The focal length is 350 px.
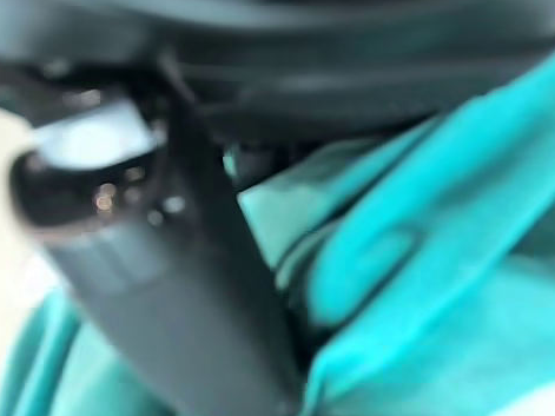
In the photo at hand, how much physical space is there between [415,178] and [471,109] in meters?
0.022

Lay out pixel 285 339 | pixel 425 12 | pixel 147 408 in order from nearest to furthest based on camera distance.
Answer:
pixel 425 12, pixel 285 339, pixel 147 408

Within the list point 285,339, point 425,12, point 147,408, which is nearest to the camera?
point 425,12

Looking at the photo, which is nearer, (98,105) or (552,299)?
(98,105)

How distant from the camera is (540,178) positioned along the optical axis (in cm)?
8.2

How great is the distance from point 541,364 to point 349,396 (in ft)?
0.158

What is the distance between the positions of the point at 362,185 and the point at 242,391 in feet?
0.166

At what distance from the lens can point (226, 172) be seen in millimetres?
65

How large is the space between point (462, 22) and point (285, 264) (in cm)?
5.9

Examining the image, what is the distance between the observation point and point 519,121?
0.084 m

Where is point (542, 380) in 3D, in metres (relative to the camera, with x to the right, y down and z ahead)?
(0.068, 0.044, 0.084)

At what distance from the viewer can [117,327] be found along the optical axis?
0.053 metres

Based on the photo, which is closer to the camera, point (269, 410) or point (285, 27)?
point (285, 27)

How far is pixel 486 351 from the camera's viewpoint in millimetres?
82

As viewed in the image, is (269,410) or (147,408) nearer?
(269,410)

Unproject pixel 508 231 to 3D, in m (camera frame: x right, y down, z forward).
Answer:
(0.056, 0.006, 0.082)

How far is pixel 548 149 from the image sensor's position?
0.083m

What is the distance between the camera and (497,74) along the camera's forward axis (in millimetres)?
58

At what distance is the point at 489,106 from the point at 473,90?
3.0cm

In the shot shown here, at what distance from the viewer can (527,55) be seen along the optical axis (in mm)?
56

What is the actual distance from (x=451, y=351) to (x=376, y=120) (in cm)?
6.0

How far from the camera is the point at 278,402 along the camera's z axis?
0.071m

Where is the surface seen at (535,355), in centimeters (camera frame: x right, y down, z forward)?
(6.3, 3.6, 8.1)
